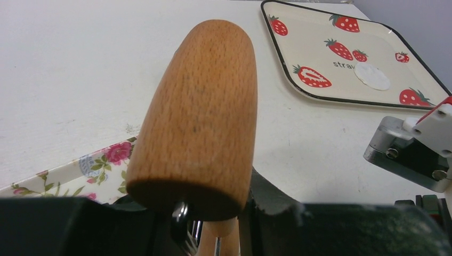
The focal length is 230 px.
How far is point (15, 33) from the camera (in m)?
0.281
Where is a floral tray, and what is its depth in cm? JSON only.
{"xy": [90, 178], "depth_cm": 21.0}
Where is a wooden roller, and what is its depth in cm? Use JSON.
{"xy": [190, 167], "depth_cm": 5.9}
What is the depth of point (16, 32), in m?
0.282
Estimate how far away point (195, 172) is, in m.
0.059
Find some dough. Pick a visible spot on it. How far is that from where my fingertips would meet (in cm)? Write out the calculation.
Where the fingertips would meet: at (216, 157), depth ≈ 14.9 cm
Dough: at (372, 77), depth ≈ 42.3 cm
Forward = object depth − fingertip depth = 42.3 − 14.9 = 27.4 cm
Right of the fingertips ≈ 27.9 cm
Down from the fingertips ≈ -11.6 cm
Distance = √(forward² + right² + down²) = √(27.4² + 27.9² + (-11.6)²) = 40.8 cm
